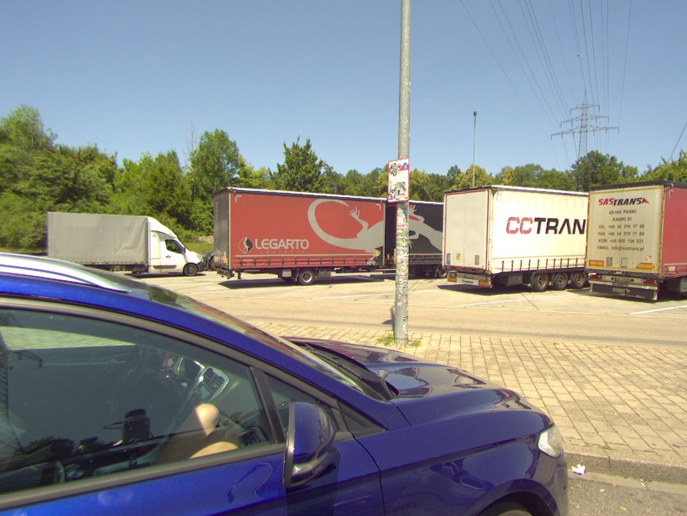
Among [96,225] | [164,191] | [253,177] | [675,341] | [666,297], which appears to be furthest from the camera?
[253,177]

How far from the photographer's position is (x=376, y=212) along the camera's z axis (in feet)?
68.9

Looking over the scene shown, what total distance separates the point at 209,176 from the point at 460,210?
29.9m

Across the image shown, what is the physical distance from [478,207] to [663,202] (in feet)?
19.5

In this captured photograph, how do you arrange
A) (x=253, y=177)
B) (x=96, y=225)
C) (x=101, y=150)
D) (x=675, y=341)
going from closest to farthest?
(x=675, y=341)
(x=96, y=225)
(x=253, y=177)
(x=101, y=150)

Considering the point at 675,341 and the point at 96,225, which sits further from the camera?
the point at 96,225

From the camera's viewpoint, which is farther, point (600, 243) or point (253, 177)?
point (253, 177)

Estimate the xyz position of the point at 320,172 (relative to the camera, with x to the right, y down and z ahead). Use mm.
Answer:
(-2464, -8833, 46008)

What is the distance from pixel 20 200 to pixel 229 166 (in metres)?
17.2

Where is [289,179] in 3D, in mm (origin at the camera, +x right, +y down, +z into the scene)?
(-5641, -7877, 44347)

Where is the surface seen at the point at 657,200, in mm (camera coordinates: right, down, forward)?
(10449, -1841, 14058)

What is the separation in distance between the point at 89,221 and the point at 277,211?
395 inches

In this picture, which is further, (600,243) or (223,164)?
(223,164)

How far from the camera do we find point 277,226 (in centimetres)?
1836

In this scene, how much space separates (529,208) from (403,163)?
12.3 m

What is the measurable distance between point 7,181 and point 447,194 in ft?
151

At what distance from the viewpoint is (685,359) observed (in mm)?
5740

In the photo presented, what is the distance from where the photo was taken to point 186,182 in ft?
133

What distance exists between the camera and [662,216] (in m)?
14.3

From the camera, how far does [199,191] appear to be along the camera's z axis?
44363mm

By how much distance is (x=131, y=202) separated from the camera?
36845 mm

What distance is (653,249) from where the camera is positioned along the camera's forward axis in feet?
46.1

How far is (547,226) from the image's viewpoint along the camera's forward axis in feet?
57.7
